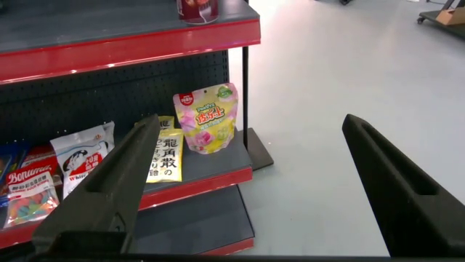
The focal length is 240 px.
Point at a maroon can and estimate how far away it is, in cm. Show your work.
Location: (197, 11)
Edge pixels: (178, 12), (218, 12)
Size in pixels = 218 - 178 = 40 px
Physical size ≈ 6.2 cm
Distance = focal length · physical size / size in pixels = 240 · 6.2 / 40 = 37.2 cm
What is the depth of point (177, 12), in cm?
41.0
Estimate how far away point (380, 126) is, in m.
1.563
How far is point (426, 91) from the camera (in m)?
1.825
